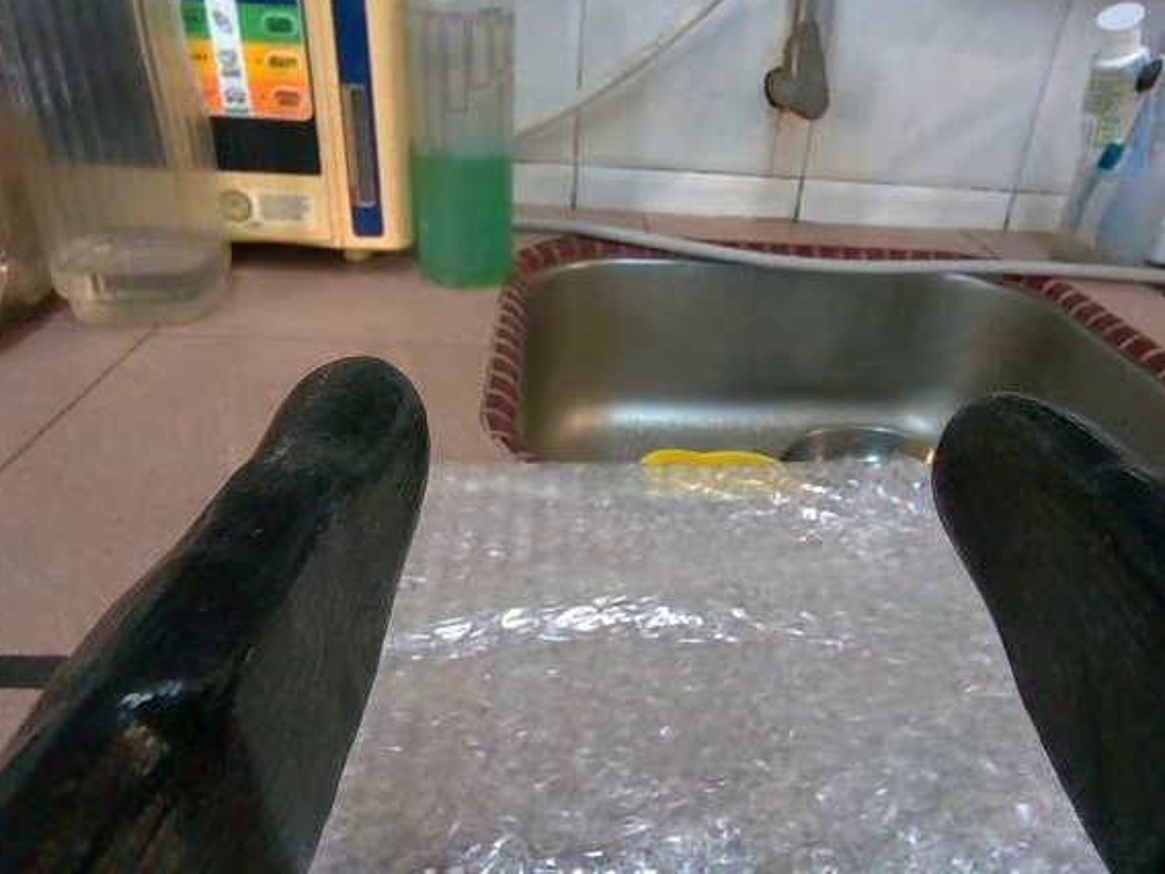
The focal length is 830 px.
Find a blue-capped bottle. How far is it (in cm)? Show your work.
Position in the image: (458, 21)
Edges: (411, 99), (511, 99)
Span in pixels = 511 - 411 = 100 px
Real span: about 5.7 cm
Depth = focal length * real span / span in pixels = 830 * 5.7 / 100 = 47.3 cm
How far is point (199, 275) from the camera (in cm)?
45.3
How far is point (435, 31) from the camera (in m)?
0.451
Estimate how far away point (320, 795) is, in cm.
7.4
